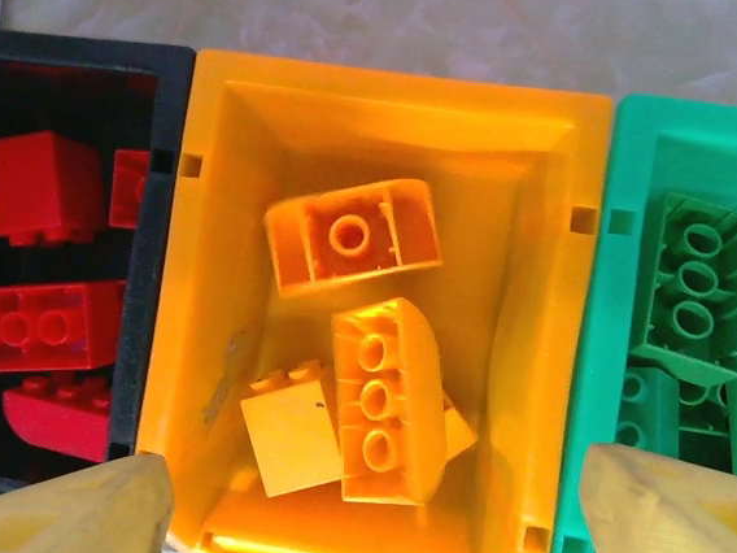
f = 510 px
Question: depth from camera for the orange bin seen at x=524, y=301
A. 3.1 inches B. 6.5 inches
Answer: B.

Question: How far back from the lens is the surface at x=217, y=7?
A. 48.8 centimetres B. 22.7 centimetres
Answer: B.

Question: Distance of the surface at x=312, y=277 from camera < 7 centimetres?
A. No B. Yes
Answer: A.

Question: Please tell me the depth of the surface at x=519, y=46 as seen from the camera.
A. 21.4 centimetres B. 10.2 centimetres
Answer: A.

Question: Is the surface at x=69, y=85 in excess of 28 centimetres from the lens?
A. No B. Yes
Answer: A.

